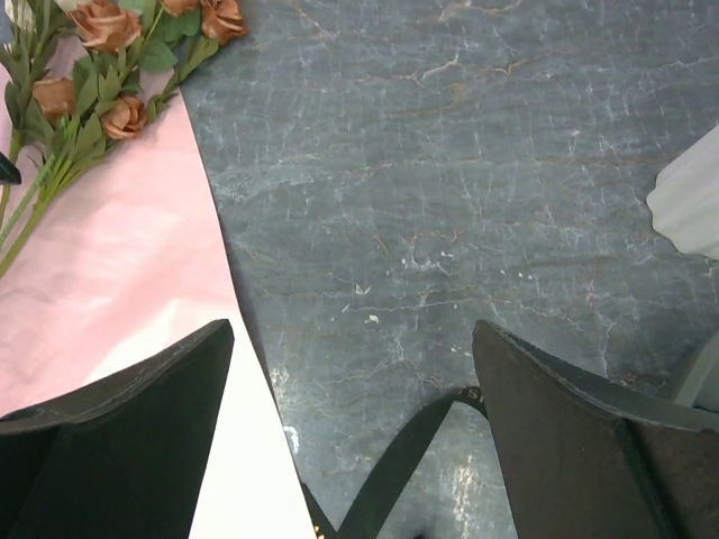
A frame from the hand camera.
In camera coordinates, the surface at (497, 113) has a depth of 14.7 inches.
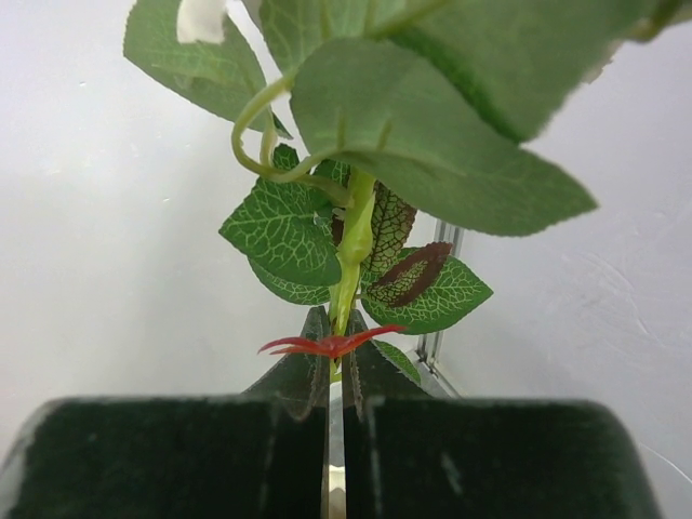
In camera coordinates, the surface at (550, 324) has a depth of 19.9 inches.
